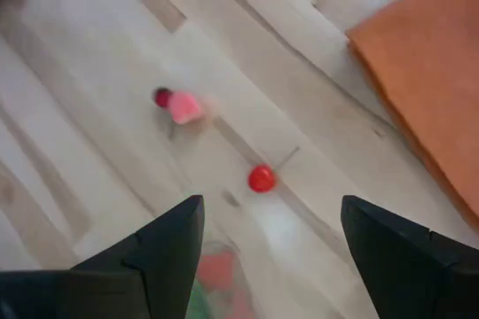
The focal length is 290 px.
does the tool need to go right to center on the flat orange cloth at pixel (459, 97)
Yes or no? Yes
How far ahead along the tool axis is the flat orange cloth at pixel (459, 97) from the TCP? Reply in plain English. I'd say 13.4 centimetres.
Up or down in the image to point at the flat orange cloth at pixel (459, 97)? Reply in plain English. Shift up, then it points at the flat orange cloth at pixel (459, 97).
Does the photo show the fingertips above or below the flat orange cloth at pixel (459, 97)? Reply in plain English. The fingertips appear below the flat orange cloth at pixel (459, 97) in the photo.
